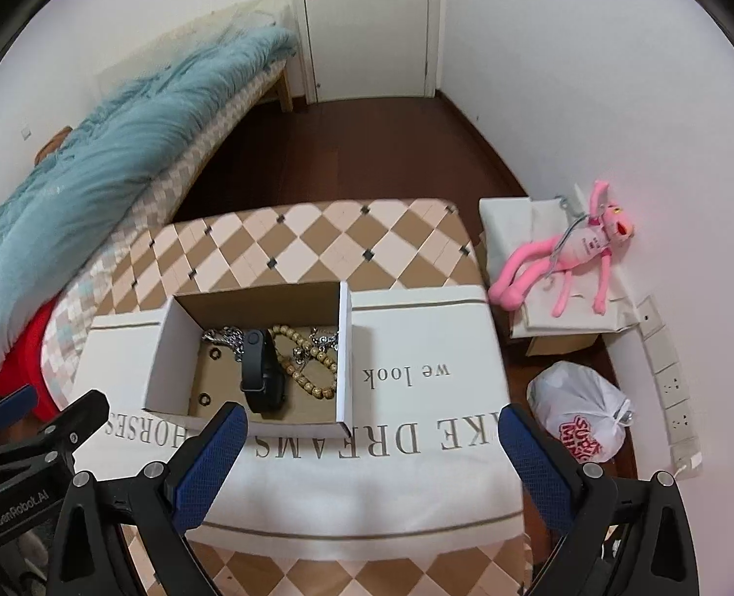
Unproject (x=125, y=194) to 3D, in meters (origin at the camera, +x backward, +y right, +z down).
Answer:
(-0.421, -0.466, -0.211)

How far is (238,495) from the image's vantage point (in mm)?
214

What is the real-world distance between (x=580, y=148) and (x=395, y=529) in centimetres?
98.1

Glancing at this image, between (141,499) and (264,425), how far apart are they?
15.9 centimetres

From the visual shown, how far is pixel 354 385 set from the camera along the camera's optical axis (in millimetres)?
275

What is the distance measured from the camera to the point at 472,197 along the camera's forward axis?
114.5 centimetres

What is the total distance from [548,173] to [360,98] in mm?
1607

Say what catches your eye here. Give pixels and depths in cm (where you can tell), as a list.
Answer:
- white bag [577,417]: 49.0 cm
- box [171,357]: 24.5 cm
- chain [223,336]
- beads [297,374]: 27.3 cm
- band [257,372]
- ring [204,398]

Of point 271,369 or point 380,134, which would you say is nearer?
point 271,369

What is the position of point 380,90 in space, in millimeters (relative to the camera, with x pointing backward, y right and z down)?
(-1831, 91, -1525)

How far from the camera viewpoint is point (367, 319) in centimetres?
31.4

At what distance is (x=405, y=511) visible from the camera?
0.676 feet

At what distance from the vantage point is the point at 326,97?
6.060 feet

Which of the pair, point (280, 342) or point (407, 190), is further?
point (407, 190)

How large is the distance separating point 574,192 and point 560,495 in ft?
3.062

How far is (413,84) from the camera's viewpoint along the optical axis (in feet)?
5.863

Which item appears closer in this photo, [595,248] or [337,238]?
[337,238]

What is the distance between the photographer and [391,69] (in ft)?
5.524
